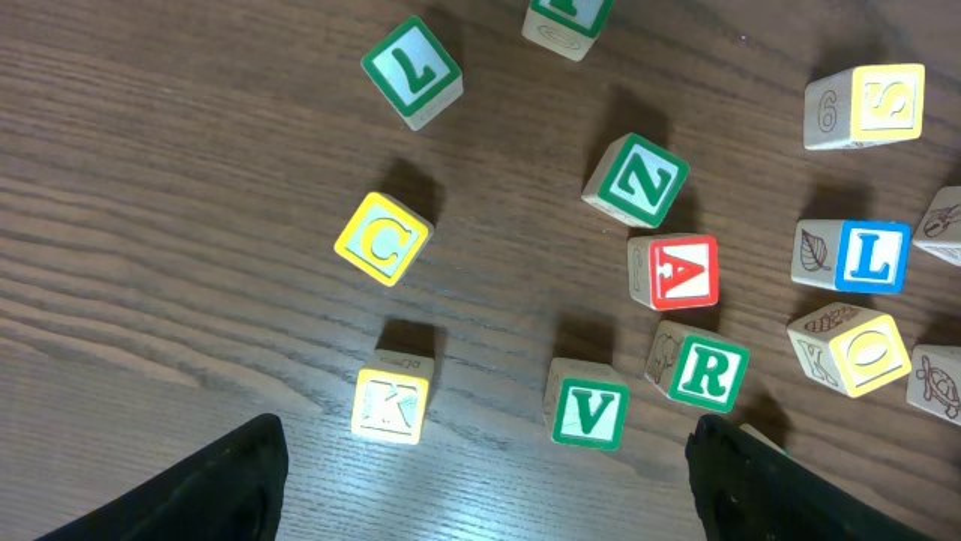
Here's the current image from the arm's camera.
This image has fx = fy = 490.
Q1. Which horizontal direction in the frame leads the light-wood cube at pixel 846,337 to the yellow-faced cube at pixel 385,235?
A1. left

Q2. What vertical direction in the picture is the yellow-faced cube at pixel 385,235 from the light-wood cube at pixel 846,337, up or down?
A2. up

